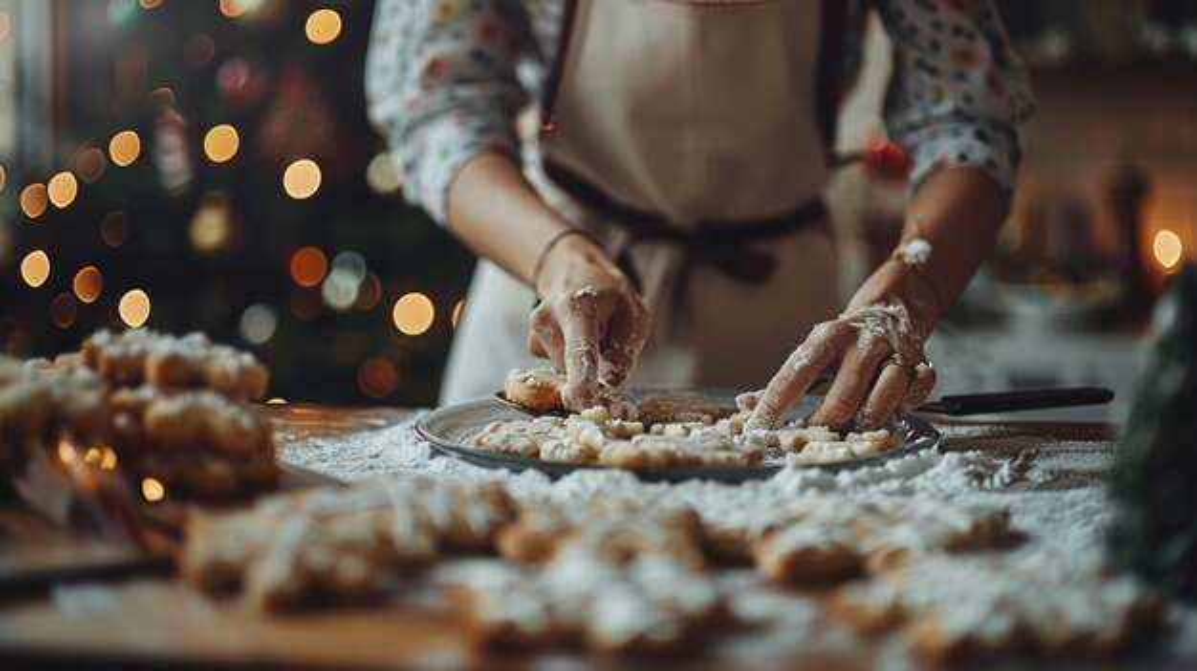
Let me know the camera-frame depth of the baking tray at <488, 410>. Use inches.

45.8 inches

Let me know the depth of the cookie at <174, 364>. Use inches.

37.9 inches

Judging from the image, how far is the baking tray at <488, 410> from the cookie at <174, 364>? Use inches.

9.4 inches

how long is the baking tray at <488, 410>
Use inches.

10.7 inches

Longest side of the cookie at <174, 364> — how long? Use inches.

3.4 inches

